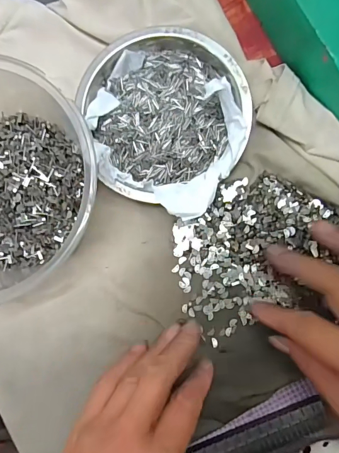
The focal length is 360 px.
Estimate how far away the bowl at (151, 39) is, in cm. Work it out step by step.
Endpoints: (184, 27), (184, 220)
Physical size ≈ 13.7 cm
Apparent size = 220 - 27 = 193 px
Distance from the camera = focal length × physical size / apparent size = 360 × 13.7 / 193 = 25.6 cm
